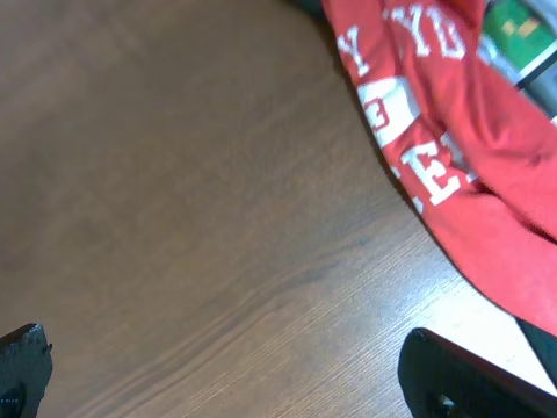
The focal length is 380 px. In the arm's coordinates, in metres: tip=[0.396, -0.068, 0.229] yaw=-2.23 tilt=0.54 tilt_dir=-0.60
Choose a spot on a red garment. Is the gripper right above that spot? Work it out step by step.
Red garment: pixel (512, 216)
Where the gripper would land: (234, 277)
Gap right in the image ≈ 0.230 m
Gap up in the image ≈ 0.052 m
Image right, in the arm's axes = (cos(yaw), sin(yaw)) = (cos(-2.23), sin(-2.23)) = (-0.612, -0.790)
Image up, in the arm's axes = (-sin(yaw), cos(yaw)) = (0.790, -0.612)
Move = gap right × image right + gap up × image up = 0.230 × (-0.612, -0.790) + 0.052 × (0.790, -0.612) = (-0.100, -0.214) m
New position = tip + move = (0.396, -0.068) + (-0.100, -0.214) = (0.296, -0.282) m
Distance to move = √((-0.100)² + (-0.214)²) = 0.236 m
Lined up (within 0.02 m)? 0.236 ≥ 0.02, so no
